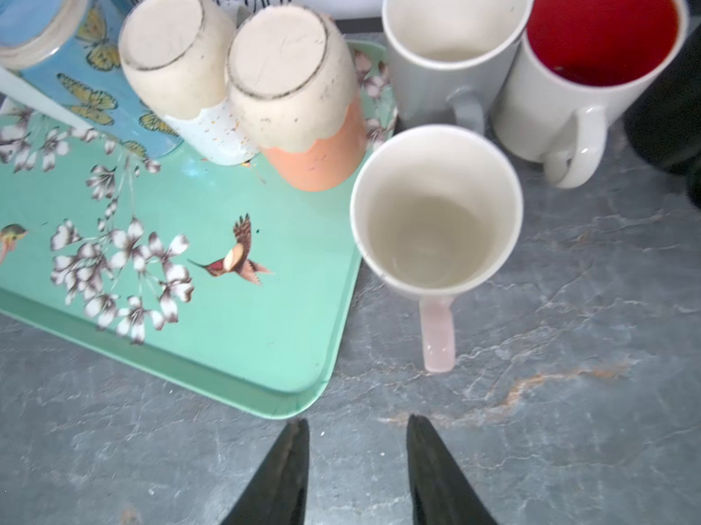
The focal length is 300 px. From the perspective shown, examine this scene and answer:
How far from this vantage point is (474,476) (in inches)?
8.11

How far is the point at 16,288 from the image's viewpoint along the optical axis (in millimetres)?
316

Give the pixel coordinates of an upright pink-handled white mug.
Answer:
[435, 215]

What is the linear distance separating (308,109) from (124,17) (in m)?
0.182

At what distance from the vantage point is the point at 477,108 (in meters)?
0.163

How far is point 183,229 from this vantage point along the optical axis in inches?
11.33

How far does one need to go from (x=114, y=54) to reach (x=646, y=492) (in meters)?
0.460

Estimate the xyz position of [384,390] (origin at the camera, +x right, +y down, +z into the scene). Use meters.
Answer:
(0.026, 0.091, 0.229)

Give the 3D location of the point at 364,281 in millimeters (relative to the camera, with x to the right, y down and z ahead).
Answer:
(12, 14, 248)

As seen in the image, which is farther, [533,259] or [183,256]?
[183,256]

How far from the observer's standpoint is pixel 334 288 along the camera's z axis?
0.814ft

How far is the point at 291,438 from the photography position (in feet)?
0.271

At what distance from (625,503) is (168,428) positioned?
0.333 m

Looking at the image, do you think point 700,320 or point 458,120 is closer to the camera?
point 458,120

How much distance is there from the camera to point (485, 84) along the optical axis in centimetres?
16.7

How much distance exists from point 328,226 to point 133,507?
0.265m

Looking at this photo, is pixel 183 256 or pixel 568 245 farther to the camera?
pixel 183 256

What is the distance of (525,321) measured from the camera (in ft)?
0.716
